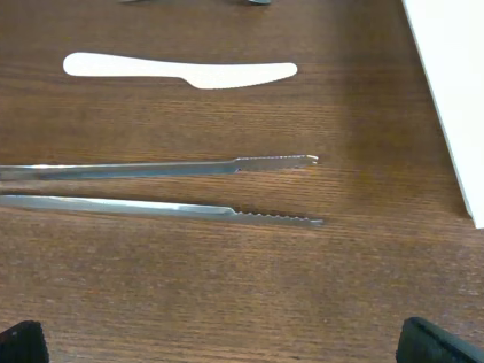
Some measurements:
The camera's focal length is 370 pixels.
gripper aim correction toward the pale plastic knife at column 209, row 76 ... 1.1 centimeters to the left, then 3.9 centimeters up.
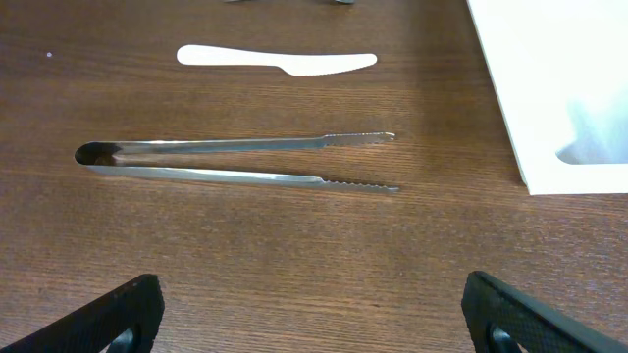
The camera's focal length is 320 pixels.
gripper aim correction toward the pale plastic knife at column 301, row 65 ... 1.1 centimeters to the left, then 3.9 centimeters up.
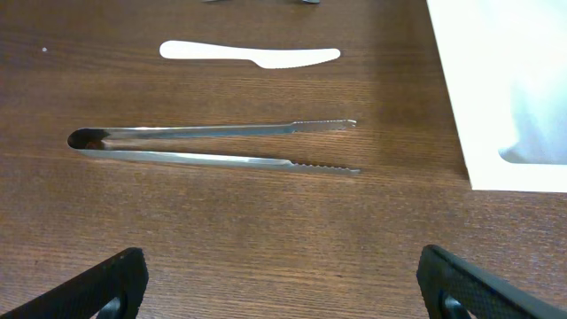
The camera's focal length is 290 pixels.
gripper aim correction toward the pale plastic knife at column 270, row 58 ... 1.3 centimeters to the left, then 3.9 centimeters up.
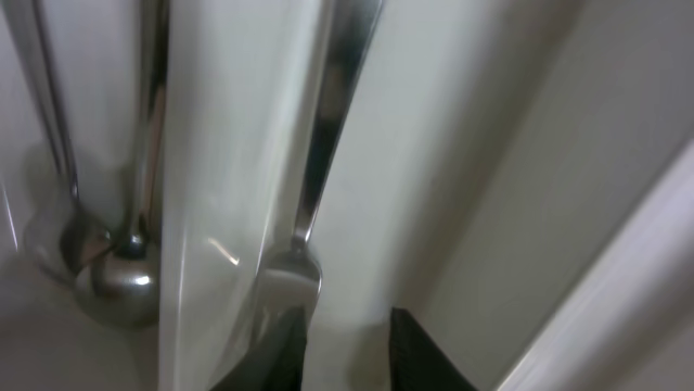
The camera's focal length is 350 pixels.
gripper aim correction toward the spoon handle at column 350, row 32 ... 0.2 centimeters to the right, then 7.2 centimeters up.
